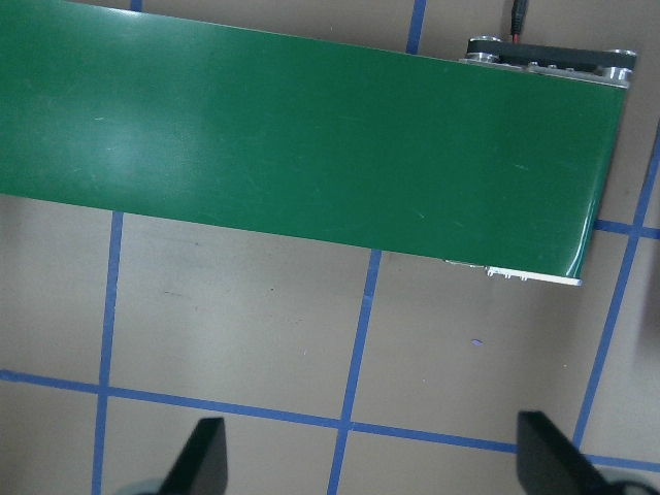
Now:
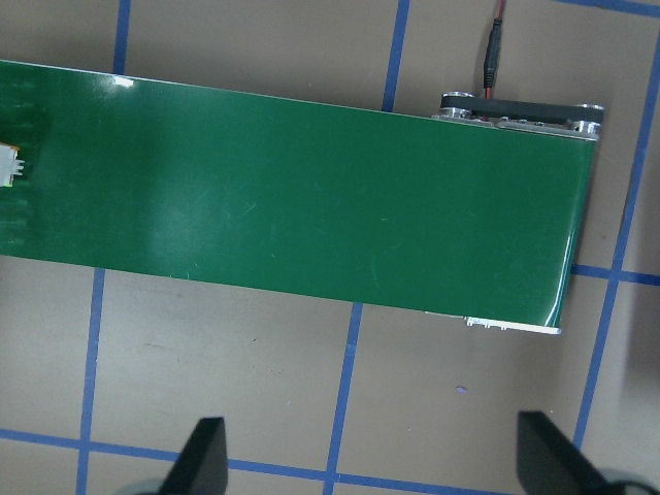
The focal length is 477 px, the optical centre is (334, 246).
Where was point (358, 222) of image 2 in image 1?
[381, 167]
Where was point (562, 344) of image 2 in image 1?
[580, 300]
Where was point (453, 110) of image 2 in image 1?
[480, 55]
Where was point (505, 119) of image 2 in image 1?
[534, 64]
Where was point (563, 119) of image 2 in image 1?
[594, 65]
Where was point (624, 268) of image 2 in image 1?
[645, 224]
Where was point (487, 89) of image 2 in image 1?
[514, 35]
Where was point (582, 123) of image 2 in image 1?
[613, 69]
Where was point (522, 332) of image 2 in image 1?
[542, 283]
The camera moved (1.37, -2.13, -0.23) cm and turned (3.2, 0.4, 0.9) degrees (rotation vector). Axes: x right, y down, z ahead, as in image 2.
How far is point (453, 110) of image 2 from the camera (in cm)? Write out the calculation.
Match in image 1: (480, 55)
Lens distortion: small
With the camera's turn undone = (480, 55) rotated by (-3.2, -0.4, -0.9) degrees = (471, 83)
Shift in y = 83 - 110 = -27 px
Pixels from centre = 83 - 246 = -163 px
Depth = (focal length * move down - pixels from centre * move ahead) / shift = (477 * (-2.13) - (-163) * (-0.23)) / (-27) = (-1016.01 - 37.49) / (-27) = -1053.5 / (-27) = 39.0 cm
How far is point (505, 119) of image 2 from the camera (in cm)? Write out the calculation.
Match in image 1: (534, 64)
Lens distortion: small
With the camera's turn undone = (534, 64) rotated by (-3.2, -0.4, -0.9) degrees = (524, 91)
Shift in y = 91 - 119 = -28 px
Pixels from centre = 91 - 246 = -155 px
Depth = (focal length * move down - pixels from centre * move ahead) / shift = (477 * (-2.13) - (-155) * (-0.23)) / (-28) = (-1016.01 - 35.65) / (-28) = -1051.66 / (-28) = 37.6 cm
